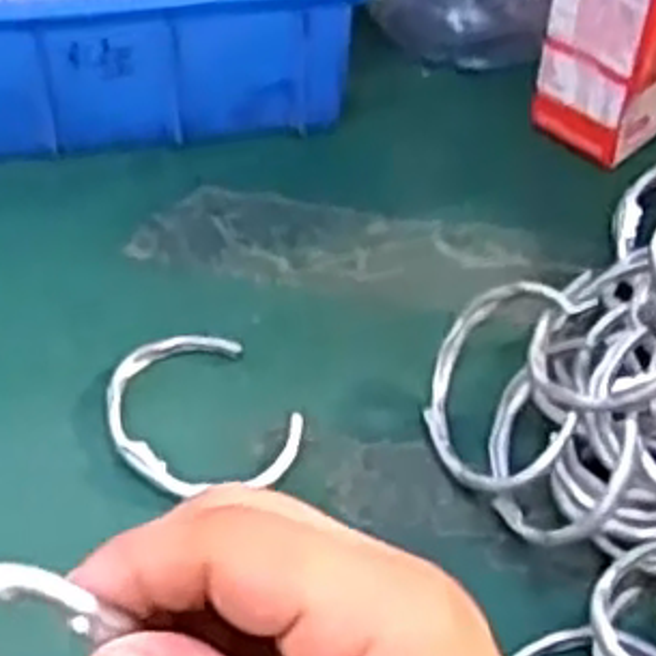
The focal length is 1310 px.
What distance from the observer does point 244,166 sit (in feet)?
1.637

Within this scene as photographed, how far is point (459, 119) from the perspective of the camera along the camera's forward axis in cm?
53.3

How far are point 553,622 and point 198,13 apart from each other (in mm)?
240

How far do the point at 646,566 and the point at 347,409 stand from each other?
0.351ft

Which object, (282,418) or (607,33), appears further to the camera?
(607,33)

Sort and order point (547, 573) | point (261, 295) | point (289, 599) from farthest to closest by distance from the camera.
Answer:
point (261, 295) > point (547, 573) > point (289, 599)

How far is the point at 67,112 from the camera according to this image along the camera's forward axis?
48.1 cm

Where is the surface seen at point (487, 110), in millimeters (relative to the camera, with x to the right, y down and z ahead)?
(64, -87, 538)

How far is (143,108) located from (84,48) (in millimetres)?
32

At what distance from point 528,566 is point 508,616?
0.71 inches

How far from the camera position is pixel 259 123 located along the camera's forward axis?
50.2 centimetres

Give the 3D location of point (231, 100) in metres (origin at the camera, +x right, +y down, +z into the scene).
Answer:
(-0.036, -0.084, 0.494)

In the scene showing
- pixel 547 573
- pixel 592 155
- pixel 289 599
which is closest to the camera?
pixel 289 599

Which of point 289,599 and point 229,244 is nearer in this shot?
point 289,599

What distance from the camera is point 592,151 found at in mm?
502

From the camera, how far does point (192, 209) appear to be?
1.573 ft

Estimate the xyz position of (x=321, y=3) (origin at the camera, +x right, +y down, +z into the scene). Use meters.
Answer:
(-0.002, -0.114, 0.472)

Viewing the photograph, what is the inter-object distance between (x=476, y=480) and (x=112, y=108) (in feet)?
0.644

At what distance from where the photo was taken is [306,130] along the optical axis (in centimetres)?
50.6

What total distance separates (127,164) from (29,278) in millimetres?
65

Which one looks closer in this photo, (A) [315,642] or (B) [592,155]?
(A) [315,642]

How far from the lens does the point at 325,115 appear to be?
50.4 cm

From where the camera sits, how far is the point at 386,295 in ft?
1.502
